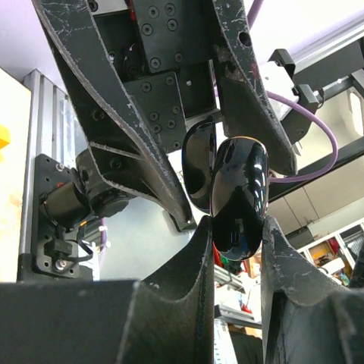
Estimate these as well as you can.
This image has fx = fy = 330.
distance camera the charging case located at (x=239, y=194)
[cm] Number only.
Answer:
11.8
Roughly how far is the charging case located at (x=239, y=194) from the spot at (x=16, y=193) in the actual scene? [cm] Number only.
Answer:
43.9
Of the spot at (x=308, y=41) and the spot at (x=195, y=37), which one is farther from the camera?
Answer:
spot at (x=308, y=41)
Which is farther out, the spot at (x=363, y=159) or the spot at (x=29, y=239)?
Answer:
spot at (x=363, y=159)
